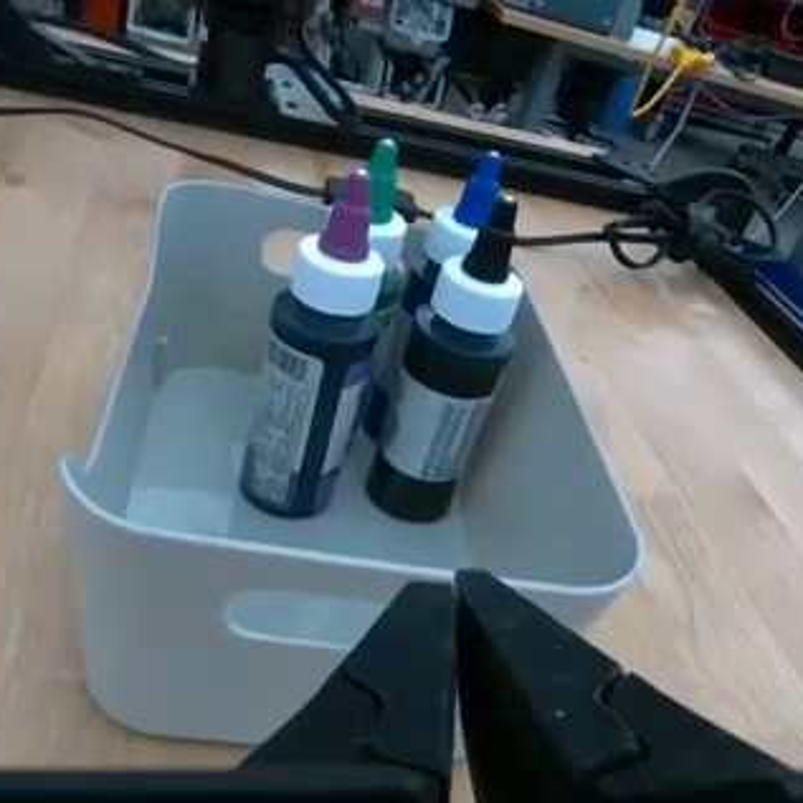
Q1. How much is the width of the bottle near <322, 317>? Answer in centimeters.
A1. 3.2

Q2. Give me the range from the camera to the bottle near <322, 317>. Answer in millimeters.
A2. 250

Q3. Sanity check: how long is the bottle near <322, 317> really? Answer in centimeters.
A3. 11.7

